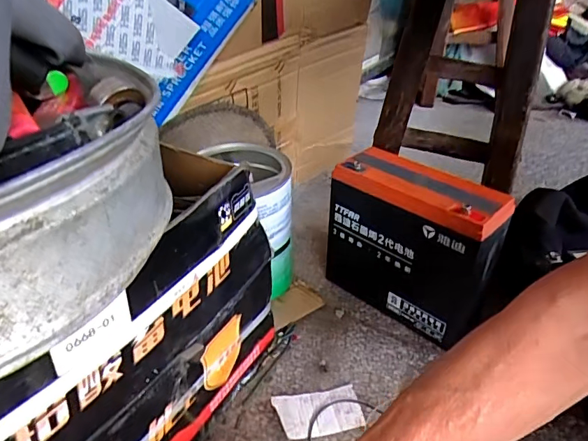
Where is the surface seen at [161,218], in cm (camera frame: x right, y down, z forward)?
(-7.5, -0.1, 26.1)

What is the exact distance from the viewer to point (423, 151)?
1.880 ft

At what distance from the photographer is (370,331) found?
539 mm

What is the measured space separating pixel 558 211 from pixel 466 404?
487 millimetres

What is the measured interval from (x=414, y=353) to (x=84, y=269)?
403 millimetres

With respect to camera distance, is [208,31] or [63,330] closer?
[63,330]

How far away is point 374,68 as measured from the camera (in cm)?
112.0

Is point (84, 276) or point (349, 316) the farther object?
point (349, 316)

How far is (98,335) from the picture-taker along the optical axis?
0.884 feet

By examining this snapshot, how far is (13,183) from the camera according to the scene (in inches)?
6.45

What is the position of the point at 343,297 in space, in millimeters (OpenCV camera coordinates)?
(64, 99, 588)

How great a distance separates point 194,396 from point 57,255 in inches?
9.55

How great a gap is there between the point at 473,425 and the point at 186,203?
26.6 centimetres

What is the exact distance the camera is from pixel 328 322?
1.795 ft

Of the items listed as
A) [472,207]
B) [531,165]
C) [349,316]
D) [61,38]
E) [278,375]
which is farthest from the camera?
[531,165]

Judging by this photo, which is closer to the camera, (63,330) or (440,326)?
(63,330)

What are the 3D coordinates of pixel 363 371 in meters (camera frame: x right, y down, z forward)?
(0.074, 0.161, 0.490)

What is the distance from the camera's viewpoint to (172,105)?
0.48m

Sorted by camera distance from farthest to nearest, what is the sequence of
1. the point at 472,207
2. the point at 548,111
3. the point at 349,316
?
the point at 548,111 → the point at 349,316 → the point at 472,207

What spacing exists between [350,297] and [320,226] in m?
0.17

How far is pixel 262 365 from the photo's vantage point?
0.49 meters

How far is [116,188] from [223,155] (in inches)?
14.29

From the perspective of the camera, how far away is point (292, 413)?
1.451ft
